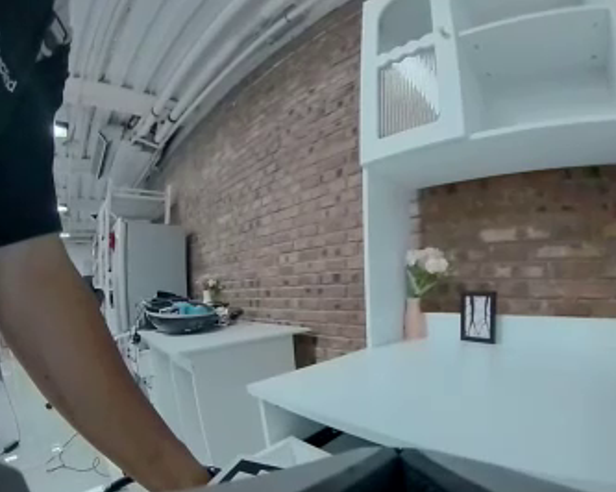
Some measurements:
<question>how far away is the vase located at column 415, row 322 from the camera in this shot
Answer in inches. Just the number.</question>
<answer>32.9</answer>
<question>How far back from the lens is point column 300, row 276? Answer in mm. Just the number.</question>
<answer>1501</answer>
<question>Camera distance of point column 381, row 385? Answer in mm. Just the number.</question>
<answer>429</answer>
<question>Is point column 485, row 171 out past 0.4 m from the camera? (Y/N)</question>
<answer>Y</answer>
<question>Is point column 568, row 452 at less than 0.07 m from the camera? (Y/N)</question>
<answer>N</answer>
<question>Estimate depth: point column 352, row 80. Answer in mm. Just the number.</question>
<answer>1361</answer>
